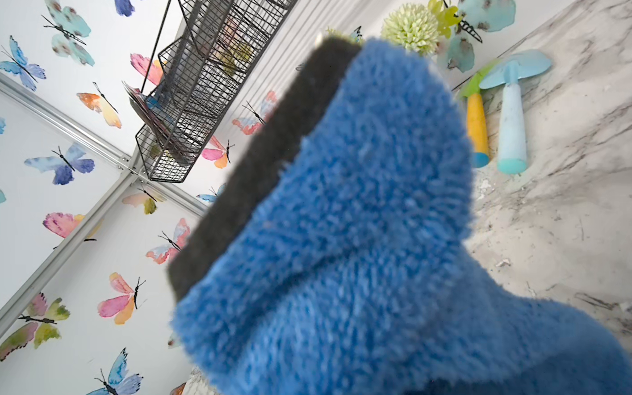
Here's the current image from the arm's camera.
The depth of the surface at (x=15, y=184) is 72.4 cm.
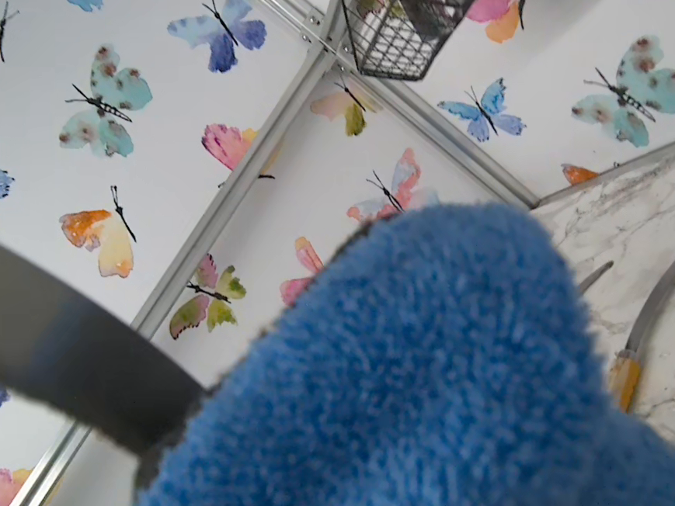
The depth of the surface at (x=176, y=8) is 82.0 cm.
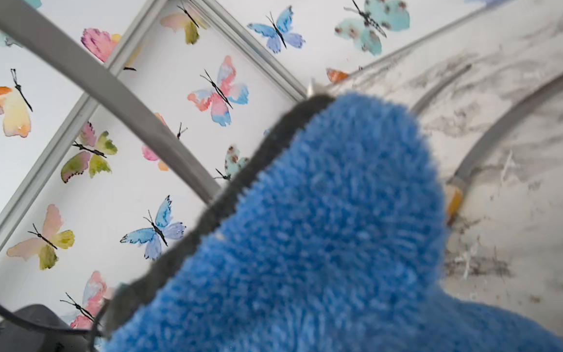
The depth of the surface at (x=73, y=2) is 65.0 cm.
